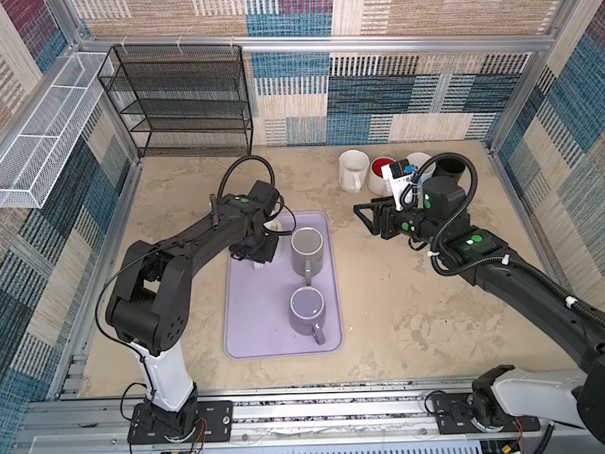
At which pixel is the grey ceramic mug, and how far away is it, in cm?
(306, 242), 88.1 cm
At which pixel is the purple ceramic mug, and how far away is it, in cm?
(307, 306), 80.9 cm
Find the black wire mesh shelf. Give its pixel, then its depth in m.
(174, 101), 1.128 m
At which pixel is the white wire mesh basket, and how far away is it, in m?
(31, 168), 0.729 m
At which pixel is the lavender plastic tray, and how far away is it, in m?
(257, 300), 0.929 m
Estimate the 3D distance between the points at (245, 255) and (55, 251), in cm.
45.4
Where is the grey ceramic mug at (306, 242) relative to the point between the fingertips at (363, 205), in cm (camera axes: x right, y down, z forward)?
-12.0, 9.1, 7.7
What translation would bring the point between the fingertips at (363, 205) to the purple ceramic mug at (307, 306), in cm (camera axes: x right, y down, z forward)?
-11.9, 21.9, 0.4
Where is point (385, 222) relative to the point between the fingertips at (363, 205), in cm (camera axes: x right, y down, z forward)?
2.5, 2.6, -9.9
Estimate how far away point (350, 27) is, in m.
0.96
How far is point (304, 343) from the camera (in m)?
0.83
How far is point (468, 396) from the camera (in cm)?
76.6
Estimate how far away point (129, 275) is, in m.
0.50
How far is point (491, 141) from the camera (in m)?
1.25
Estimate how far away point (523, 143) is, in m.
1.12
